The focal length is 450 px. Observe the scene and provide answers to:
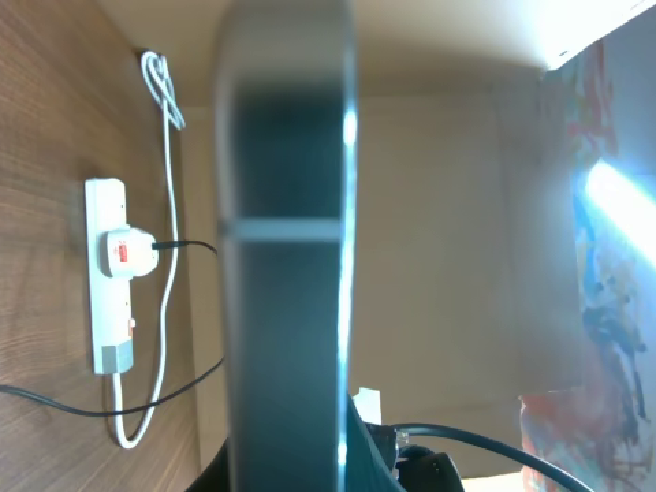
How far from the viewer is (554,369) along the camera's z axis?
0.967 m

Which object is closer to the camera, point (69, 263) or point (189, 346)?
point (69, 263)

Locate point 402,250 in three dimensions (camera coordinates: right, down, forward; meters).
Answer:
(0.149, 0.010, 0.907)

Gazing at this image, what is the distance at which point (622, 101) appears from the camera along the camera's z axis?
284.9cm

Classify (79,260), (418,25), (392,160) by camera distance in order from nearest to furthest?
(79,260)
(418,25)
(392,160)

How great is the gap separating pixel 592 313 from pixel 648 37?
163.9 cm

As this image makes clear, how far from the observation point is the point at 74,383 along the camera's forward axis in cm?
39.4

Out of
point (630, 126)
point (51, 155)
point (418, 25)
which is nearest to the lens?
point (51, 155)

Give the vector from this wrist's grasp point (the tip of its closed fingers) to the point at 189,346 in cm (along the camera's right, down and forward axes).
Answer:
(-25.9, 15.7, 73.4)

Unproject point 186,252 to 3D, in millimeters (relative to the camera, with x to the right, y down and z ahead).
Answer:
(-274, 12, 844)

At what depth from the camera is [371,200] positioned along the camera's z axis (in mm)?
895

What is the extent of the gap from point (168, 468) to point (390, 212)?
59.8cm

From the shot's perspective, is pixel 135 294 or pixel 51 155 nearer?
pixel 51 155

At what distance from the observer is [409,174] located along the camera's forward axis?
90.5 cm

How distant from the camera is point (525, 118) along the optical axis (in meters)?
0.936

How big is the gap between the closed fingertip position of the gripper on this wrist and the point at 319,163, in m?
0.065

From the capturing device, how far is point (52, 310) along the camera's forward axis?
1.198ft

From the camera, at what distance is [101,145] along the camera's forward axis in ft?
1.600

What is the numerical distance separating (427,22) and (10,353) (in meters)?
0.630

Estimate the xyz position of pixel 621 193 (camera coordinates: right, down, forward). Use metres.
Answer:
(1.597, -0.288, 2.480)

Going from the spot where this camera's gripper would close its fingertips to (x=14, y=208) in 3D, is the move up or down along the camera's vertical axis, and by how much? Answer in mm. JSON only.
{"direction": "up", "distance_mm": 63}

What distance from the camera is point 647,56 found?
2655mm

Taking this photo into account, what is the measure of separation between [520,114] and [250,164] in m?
1.011

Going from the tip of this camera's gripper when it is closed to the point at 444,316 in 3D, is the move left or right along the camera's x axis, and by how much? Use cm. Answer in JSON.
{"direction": "right", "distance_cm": 24.5}

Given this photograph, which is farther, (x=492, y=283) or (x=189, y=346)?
(x=492, y=283)

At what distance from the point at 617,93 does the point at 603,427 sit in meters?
2.027

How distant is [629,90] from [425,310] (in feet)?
8.914
